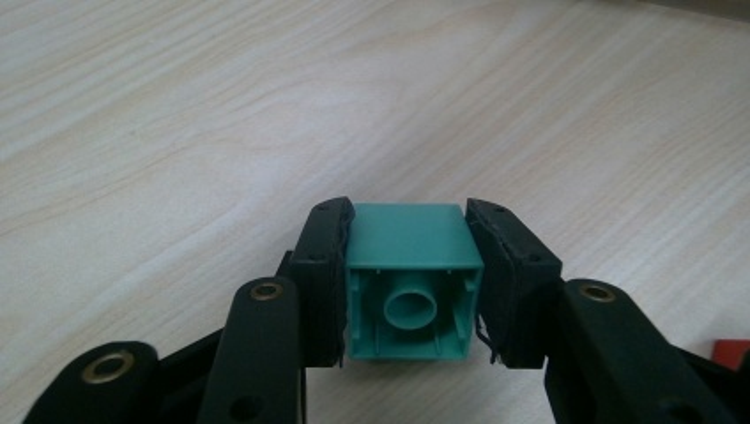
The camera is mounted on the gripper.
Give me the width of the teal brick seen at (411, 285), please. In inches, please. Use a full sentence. To fit around the teal brick seen at (411, 285), the fingers should spread 1.1 inches.
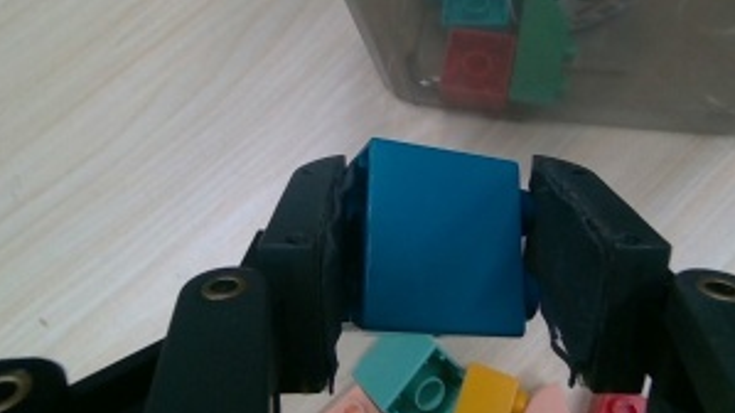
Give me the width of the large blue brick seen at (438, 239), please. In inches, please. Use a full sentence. To fit around the large blue brick seen at (438, 239), the fingers should spread 1.1 inches.
